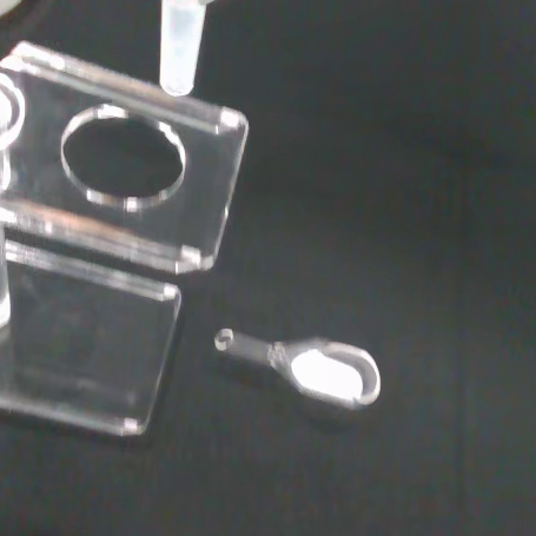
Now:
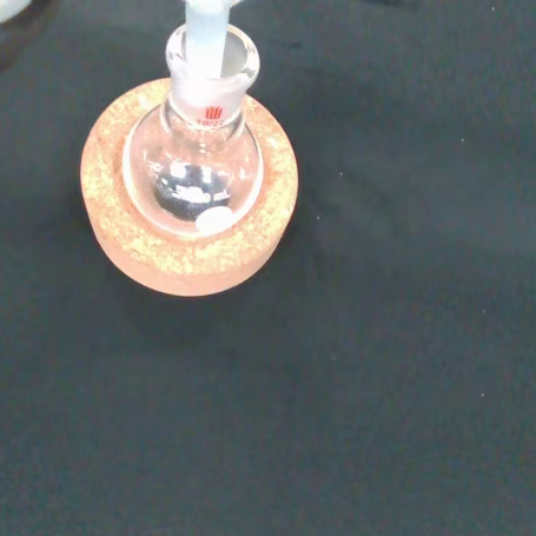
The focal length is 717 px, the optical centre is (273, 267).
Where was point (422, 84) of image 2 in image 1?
[140, 524]
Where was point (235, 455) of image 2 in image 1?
out of view
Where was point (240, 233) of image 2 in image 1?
out of view
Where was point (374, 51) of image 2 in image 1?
[102, 493]
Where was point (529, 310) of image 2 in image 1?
out of view
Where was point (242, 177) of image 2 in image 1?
out of view
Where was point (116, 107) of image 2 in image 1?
out of view
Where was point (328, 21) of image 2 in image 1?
[66, 467]
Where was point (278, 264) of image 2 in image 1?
out of view
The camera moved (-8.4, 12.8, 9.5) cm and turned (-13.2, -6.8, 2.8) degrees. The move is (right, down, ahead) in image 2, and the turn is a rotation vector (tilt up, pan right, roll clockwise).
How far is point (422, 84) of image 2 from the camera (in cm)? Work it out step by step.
Match in image 1: (140, 524)
Lens distortion: small
Without the rotation = (140, 524) rotated by (13.2, 6.8, -2.8) degrees = (239, 350)
Disparity in y = 350 - 84 = 266 px
Pixels from centre = 350 - 267 = 83 px
Depth = (focal length * move down - pixels from centre * move ahead) / disparity = (717 * 12.8 - 83 * 9.5) / 266 = (9177.6 - 788.5) / 266 = 8389.1 / 266 = 31.5 cm
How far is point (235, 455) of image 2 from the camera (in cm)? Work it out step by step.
Match in image 1: out of view, so can't triangulate
Depth ~ 26.2 cm
